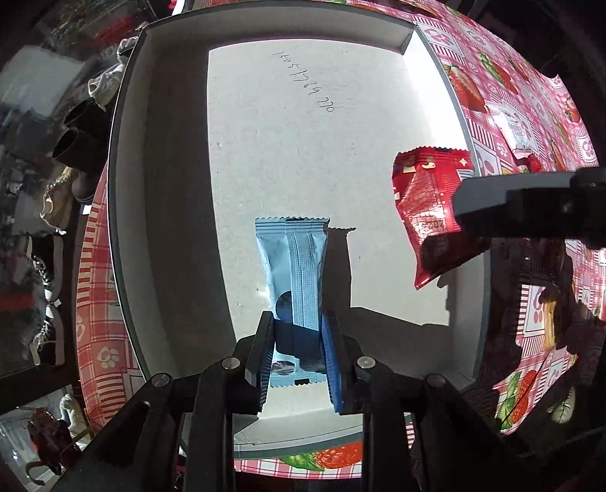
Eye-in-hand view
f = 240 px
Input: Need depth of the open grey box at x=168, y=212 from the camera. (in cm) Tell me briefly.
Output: The depth is 12.0 centimeters.
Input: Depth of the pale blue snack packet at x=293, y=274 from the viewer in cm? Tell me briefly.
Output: Maybe 10.5 centimeters.
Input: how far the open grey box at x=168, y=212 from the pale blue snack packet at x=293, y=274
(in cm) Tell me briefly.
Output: Looks like 8.2 centimeters.
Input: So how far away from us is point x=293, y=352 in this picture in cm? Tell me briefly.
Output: About 10.6 centimeters from the camera.
